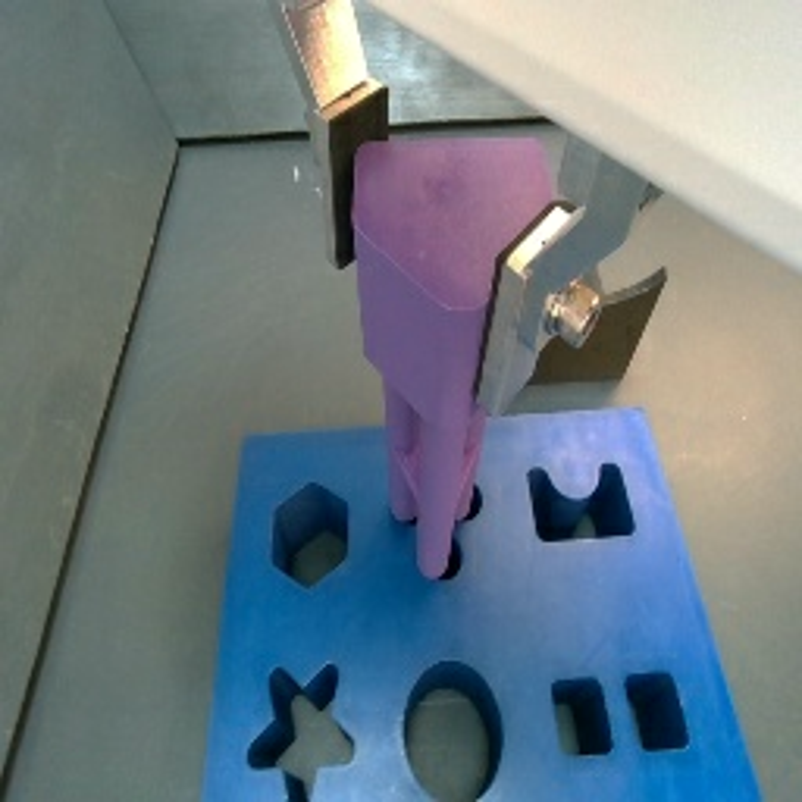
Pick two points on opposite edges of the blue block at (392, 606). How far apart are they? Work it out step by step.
Actual size ≈ 22.5 cm
Edge pixels: (227, 606), (700, 606)
Size in the image = 700 - 227 = 473 px
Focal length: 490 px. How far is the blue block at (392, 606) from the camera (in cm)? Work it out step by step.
Depth = focal length × actual size / size in the image = 490 × 22.5 / 473 = 23.3 cm
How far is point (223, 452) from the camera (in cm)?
33.2
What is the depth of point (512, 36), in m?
0.069
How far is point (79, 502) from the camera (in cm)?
32.1
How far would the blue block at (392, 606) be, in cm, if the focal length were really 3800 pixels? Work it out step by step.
Depth = focal length × actual size / size in the image = 3800 × 22.5 / 473 = 180.8 cm
